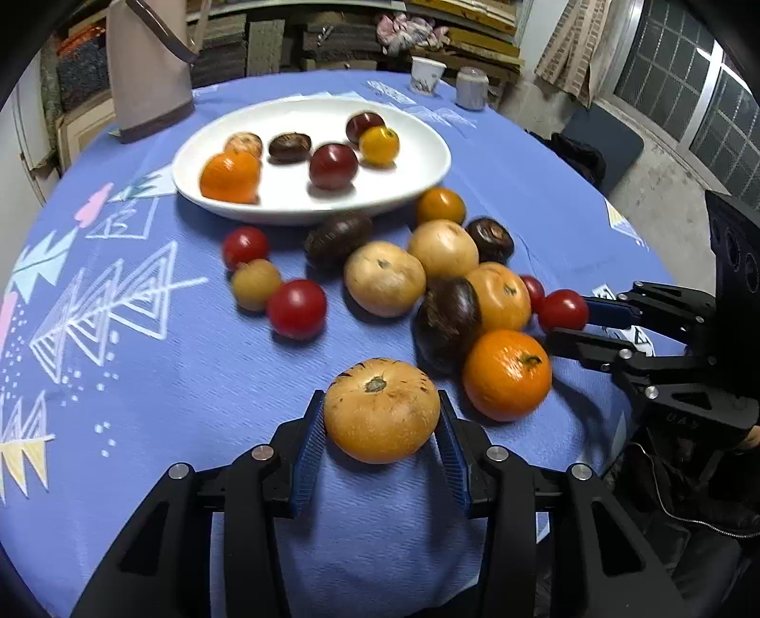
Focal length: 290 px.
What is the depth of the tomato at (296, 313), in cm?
14.0
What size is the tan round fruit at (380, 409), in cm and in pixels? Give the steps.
Physical span ≈ 4.2 cm
Opposite edges: (341, 449), (420, 370)
Span in pixels = √((420 − 341)² + (449 − 370)²) = 112 px
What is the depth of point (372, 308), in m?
0.152
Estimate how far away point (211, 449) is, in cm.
11.3
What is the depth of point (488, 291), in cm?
14.6
